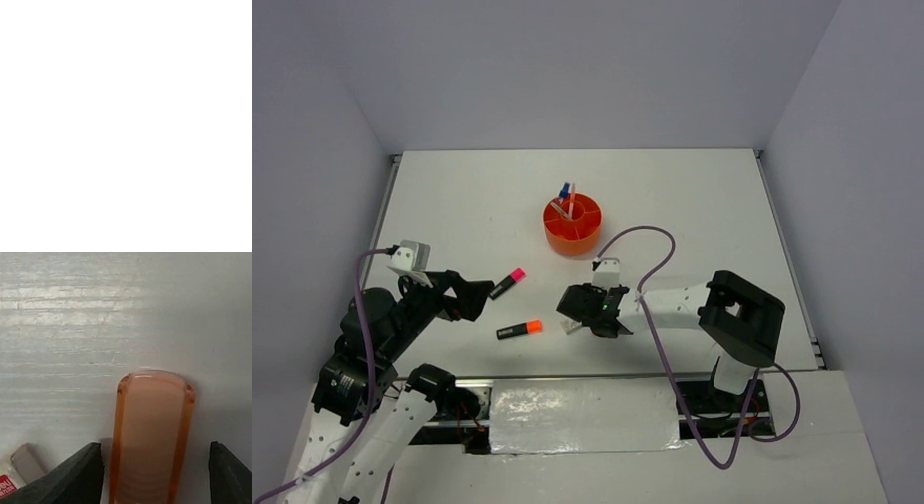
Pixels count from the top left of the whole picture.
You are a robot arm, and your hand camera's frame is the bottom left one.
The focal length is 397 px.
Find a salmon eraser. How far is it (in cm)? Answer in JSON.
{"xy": [146, 477], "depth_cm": 14.0}
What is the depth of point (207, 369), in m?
0.14
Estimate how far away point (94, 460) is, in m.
0.13
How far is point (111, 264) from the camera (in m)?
0.14
